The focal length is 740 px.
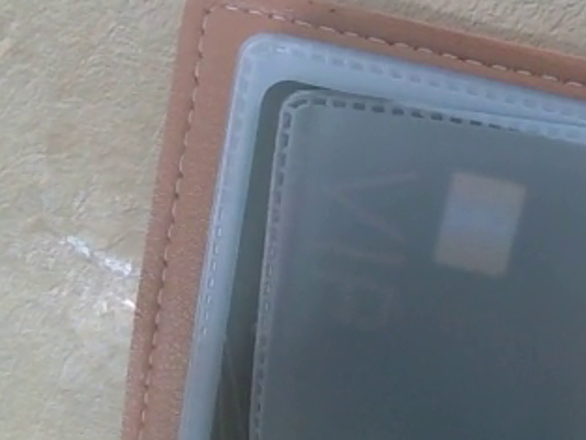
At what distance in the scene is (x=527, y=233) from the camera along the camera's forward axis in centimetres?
8.6

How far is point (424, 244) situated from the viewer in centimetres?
8.8

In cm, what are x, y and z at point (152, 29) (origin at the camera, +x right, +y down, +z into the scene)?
(-1.8, -2.5, 10.2)

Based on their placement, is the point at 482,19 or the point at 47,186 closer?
the point at 482,19

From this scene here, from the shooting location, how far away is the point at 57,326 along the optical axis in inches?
4.51

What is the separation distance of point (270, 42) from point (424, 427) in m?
0.053

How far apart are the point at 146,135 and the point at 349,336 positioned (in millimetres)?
39

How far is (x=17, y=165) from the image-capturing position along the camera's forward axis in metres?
0.112

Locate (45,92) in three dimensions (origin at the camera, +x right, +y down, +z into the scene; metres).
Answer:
(-0.033, -0.017, 0.109)

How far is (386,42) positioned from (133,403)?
64 mm

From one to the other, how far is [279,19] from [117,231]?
38 millimetres

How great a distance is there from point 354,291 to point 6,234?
0.179ft

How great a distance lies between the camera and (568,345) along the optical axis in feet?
0.282

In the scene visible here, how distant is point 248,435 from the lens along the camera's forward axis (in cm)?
9.8

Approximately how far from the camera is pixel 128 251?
10.9 centimetres

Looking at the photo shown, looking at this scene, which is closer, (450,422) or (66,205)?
(450,422)

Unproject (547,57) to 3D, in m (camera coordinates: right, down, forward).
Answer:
(0.031, -0.020, 0.086)

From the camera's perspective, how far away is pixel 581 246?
8.4cm

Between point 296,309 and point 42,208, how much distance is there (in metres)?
0.043

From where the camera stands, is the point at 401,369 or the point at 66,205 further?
the point at 66,205

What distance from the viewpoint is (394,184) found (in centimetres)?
8.9
